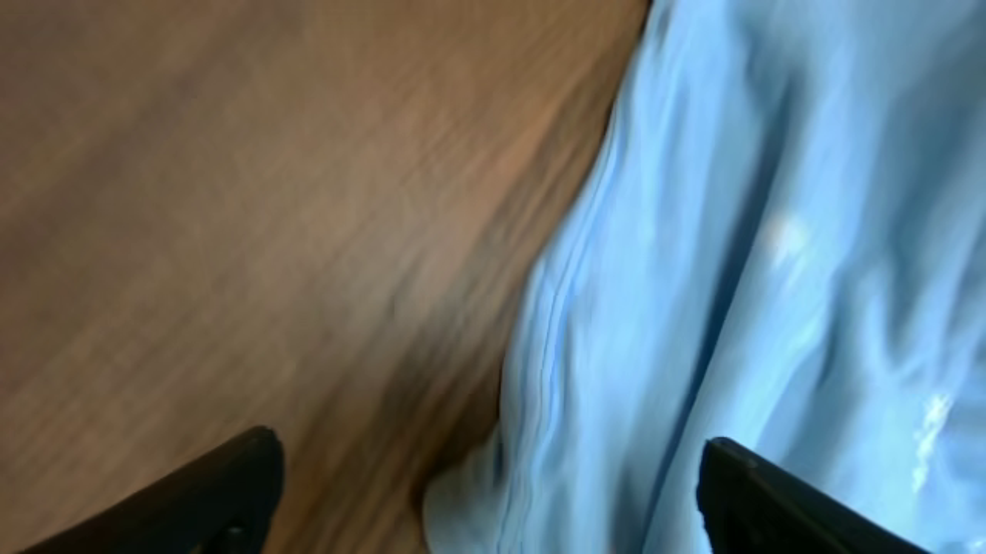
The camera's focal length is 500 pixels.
For the fingertips to be even with the cloth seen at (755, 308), the arm must advance 6.6 centimeters.
Taken left-right from the claw, the cloth is located 8.3 centimeters to the right.
